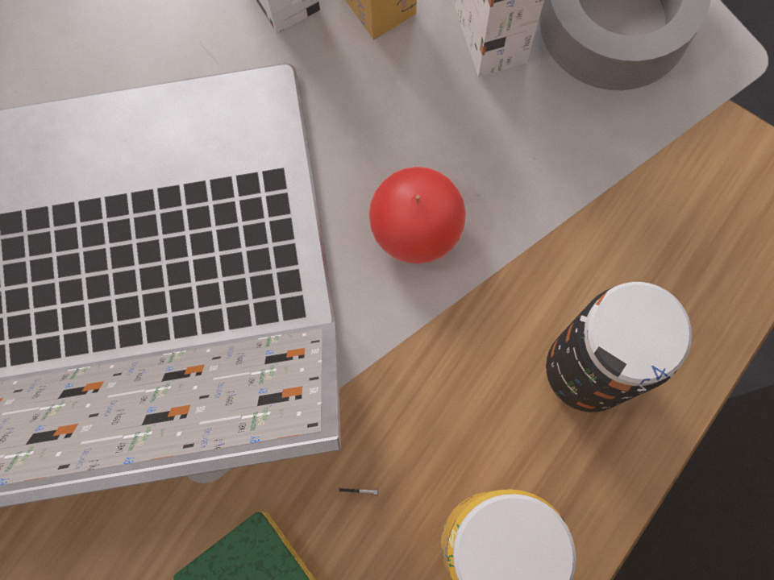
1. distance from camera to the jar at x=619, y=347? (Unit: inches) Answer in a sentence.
In camera coordinates, the jar at x=619, y=347 has a depth of 19.8 in.
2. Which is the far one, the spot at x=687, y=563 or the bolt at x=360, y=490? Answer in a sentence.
Depth comparison of the spot at x=687, y=563 and the bolt at x=360, y=490: the farther is the spot at x=687, y=563.
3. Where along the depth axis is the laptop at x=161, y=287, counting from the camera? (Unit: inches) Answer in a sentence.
In camera coordinates, the laptop at x=161, y=287 has a depth of 25.8 in.
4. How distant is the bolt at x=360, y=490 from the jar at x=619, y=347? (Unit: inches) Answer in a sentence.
The distance separating the jar at x=619, y=347 and the bolt at x=360, y=490 is roughly 8.6 in.
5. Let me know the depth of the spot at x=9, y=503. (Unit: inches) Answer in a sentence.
The spot at x=9, y=503 is at a depth of 18.5 in.
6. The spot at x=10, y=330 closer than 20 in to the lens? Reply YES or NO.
NO.
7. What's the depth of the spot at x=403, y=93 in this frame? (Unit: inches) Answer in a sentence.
The spot at x=403, y=93 is at a depth of 27.5 in.
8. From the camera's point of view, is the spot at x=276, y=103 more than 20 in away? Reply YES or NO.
YES.
